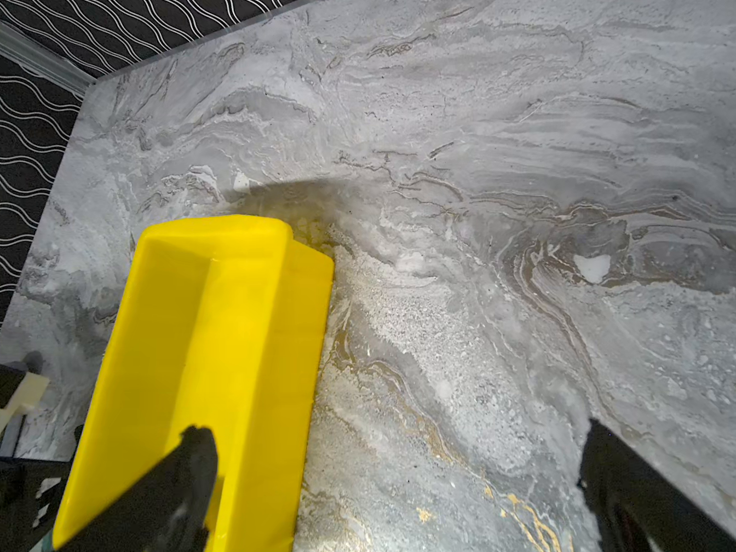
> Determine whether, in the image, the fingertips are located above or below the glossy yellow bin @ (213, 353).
The fingertips appear below the glossy yellow bin @ (213, 353) in the image.
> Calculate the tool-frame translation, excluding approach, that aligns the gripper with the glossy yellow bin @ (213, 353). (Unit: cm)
The gripper should go 18.2 centimetres to the left and 16.7 centimetres down.
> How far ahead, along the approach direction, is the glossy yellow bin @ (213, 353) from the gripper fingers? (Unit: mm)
Still 213 millimetres.
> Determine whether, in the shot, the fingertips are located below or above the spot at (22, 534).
The fingertips appear above the spot at (22, 534) in the shot.
